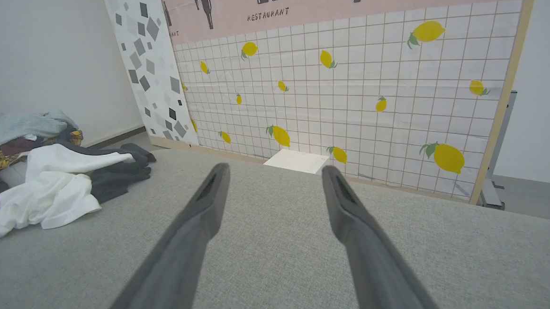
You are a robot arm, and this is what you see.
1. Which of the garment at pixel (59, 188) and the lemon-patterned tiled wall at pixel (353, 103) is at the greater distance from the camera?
the lemon-patterned tiled wall
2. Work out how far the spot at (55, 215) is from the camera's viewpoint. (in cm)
~33.6 cm
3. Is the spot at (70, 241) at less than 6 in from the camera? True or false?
false
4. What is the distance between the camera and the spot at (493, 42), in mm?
~567 mm
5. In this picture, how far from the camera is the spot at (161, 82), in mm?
~1327 mm
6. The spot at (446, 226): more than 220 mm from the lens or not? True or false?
true
